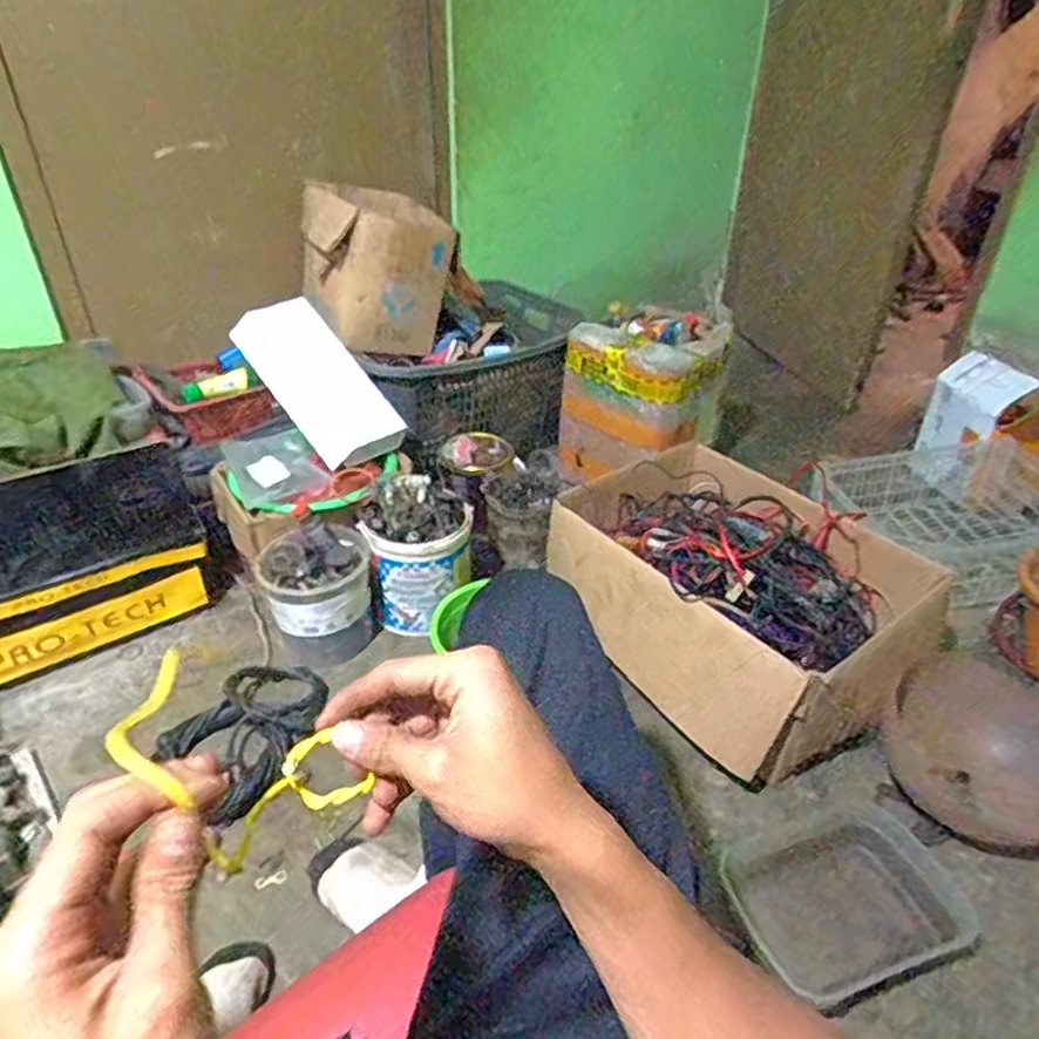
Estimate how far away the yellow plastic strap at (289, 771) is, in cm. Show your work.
Edge pixels: (169, 649), (328, 809)
True span ≈ 9.3 cm
Span in pixels = √((328 − 169)² + (809 − 649)²) = 226 px
Focal length ≈ 700 px
Depth = focal length × true span ÷ span in pixels = 700 × 9.3 ÷ 226 = 28.8 cm
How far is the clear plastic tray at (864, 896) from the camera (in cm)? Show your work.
Edge pixels: (753, 944), (936, 860)
True span ≈ 23.2 cm
Span in pixels = √((936 − 753)² + (944 − 860)²) = 201 px
Depth = focal length × true span ÷ span in pixels = 700 × 23.2 ÷ 201 = 80.8 cm
